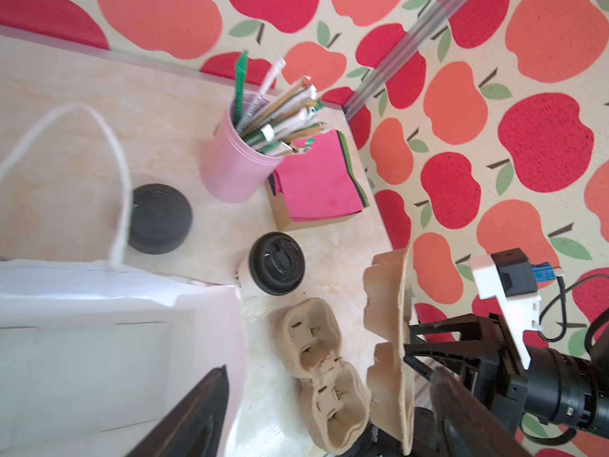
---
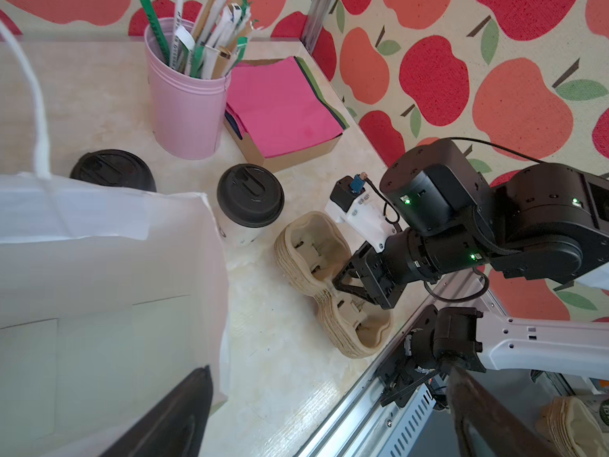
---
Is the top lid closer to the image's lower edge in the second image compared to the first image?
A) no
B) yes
A) no
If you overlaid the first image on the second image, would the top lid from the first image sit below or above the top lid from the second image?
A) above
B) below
B) below
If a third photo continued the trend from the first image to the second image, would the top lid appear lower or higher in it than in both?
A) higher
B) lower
A) higher
